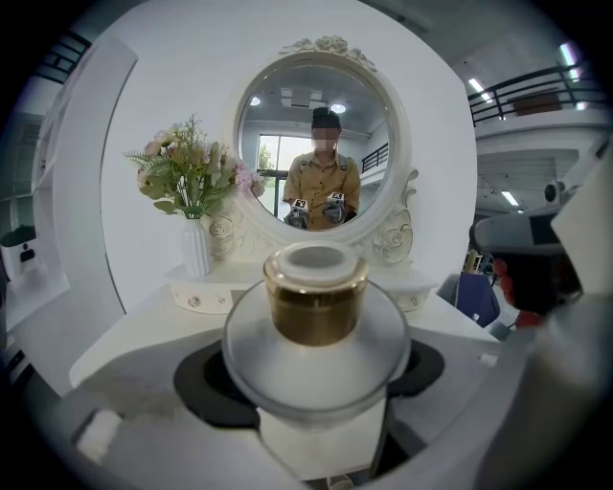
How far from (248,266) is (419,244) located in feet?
1.836

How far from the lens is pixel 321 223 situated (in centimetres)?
40.7

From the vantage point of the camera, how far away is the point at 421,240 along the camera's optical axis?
0.439 m

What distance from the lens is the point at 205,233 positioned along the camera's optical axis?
27.7 centimetres

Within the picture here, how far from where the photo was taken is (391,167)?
1.186ft

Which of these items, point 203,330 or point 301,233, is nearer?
point 203,330

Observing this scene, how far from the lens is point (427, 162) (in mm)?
366

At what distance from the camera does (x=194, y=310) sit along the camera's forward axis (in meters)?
0.274

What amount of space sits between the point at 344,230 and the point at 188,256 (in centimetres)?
38.3

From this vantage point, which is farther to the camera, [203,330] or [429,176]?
[429,176]

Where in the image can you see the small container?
(316,317)

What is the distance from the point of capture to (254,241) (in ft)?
1.232

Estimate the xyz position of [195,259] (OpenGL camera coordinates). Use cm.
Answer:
(-24.0, -2.9, -26.0)

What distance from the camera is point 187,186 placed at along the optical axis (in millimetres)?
231

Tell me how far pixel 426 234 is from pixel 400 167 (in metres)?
0.262

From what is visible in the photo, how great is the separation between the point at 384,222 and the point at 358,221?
82mm

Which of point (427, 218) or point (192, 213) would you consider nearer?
point (192, 213)

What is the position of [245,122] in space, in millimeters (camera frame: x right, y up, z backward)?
(-173, 342, -304)
